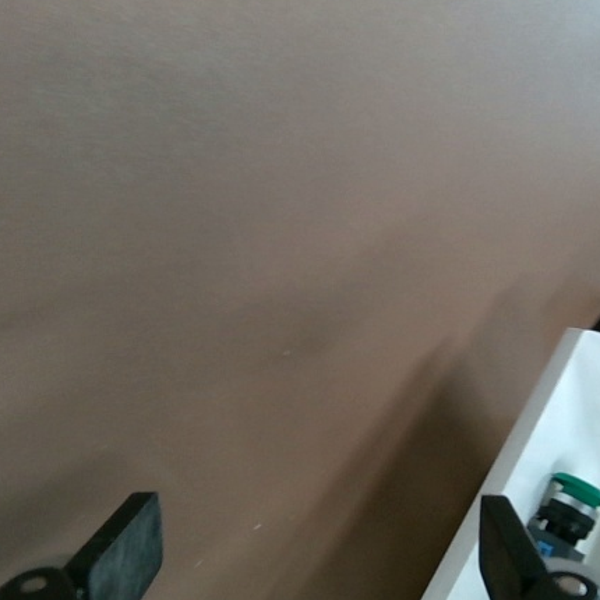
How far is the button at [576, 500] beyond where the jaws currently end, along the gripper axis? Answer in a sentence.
The remaining forward travel before the fingers are even with the button at [576, 500] is 0.181 m.
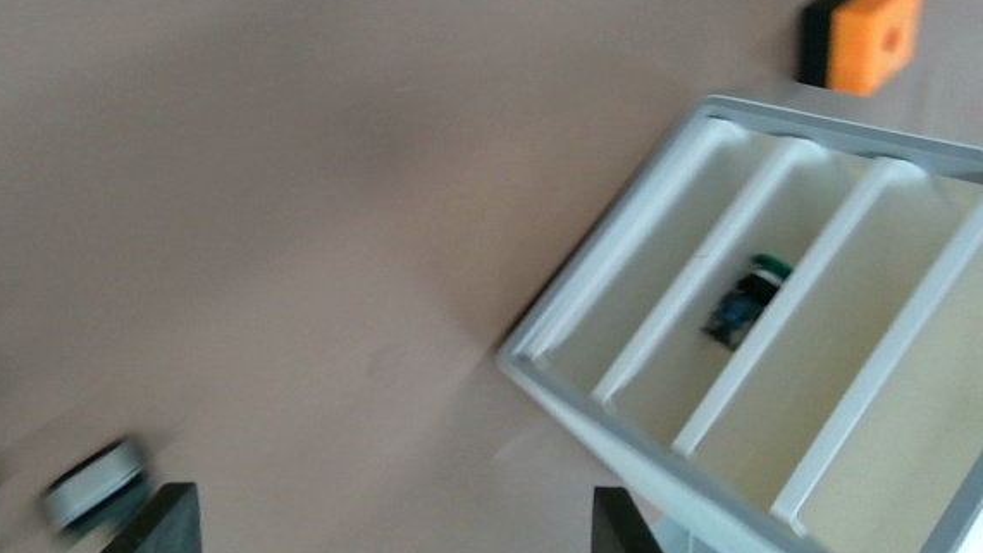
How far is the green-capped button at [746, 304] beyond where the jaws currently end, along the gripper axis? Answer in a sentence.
The remaining forward travel before the fingers are even with the green-capped button at [746, 304] is 0.365 m.
